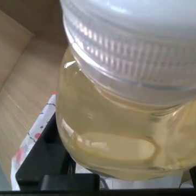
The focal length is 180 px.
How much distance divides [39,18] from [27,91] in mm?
241

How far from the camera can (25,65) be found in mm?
546

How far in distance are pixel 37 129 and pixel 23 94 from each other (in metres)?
0.213

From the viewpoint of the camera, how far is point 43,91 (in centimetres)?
43.9

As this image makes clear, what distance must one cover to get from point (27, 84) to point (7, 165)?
209mm

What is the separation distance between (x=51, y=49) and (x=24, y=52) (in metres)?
0.141

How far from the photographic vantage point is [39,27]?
57.1 centimetres

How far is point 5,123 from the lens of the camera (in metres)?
0.489

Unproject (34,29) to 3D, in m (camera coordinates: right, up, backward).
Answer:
(-0.194, 0.211, -0.565)

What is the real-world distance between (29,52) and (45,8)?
143 mm

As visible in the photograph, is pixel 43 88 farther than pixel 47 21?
No

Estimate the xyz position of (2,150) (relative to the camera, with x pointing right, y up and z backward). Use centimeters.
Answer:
(-22.8, -12.8, -44.7)

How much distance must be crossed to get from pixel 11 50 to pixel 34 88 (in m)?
0.188

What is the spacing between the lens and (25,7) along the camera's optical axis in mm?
527

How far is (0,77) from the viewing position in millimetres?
580

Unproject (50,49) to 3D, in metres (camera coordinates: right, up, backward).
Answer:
(-0.126, 0.131, -0.494)

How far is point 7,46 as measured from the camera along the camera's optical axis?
1.833ft

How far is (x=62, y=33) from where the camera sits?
0.493 m

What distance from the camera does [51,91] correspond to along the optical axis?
0.419 m
